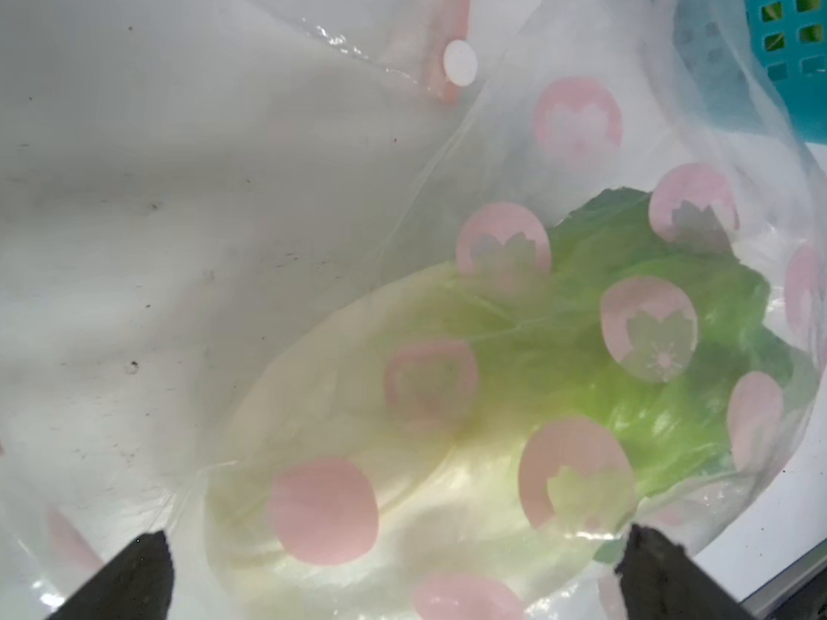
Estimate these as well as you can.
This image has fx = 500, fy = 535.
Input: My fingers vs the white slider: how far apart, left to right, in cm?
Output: Looks like 2.3 cm to the right.
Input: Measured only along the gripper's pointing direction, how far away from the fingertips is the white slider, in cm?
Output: About 14.1 cm.
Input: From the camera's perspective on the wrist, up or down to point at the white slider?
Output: Up, in the image.
